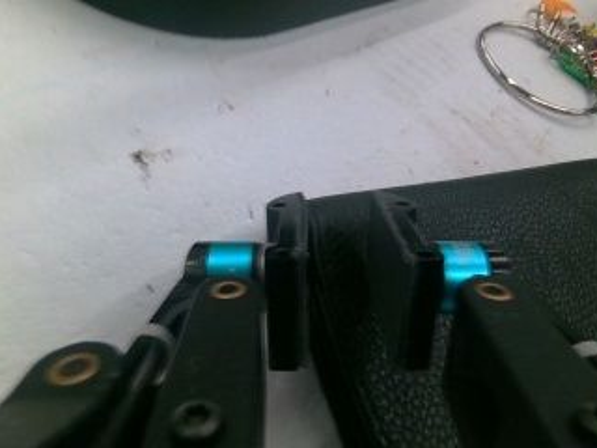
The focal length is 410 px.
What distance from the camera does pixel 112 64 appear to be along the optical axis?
0.147 m

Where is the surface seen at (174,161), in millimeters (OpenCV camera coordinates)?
(-41, -20, 133)

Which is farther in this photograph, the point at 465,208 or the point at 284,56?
the point at 284,56

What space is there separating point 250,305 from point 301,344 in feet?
0.063

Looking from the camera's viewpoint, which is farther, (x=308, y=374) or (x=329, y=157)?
(x=329, y=157)

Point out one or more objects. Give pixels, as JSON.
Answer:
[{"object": "black wallet", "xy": [517, 269]}]

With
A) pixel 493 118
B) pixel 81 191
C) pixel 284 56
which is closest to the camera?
pixel 81 191

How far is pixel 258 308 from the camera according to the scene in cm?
6.6

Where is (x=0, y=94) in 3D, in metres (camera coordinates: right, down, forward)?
(-0.093, -0.041, 0.126)

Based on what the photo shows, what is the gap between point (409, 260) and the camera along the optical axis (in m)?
0.078

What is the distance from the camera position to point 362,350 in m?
0.099

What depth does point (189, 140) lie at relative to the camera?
139mm

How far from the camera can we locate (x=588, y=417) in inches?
1.77

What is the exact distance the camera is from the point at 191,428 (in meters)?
0.045

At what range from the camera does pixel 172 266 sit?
0.114 meters

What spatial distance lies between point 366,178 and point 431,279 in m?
0.083

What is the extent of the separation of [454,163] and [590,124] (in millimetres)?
124

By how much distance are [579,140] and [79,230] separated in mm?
247
